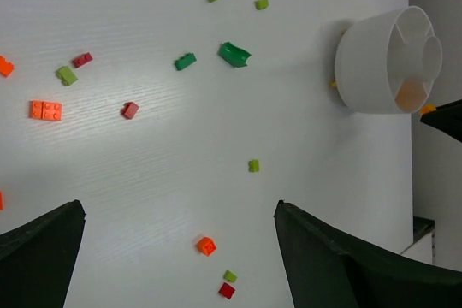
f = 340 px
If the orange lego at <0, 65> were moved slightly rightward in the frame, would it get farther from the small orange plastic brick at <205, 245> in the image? no
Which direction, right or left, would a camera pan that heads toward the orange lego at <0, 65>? left
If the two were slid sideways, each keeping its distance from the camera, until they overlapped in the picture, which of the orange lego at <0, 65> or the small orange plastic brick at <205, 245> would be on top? the orange lego
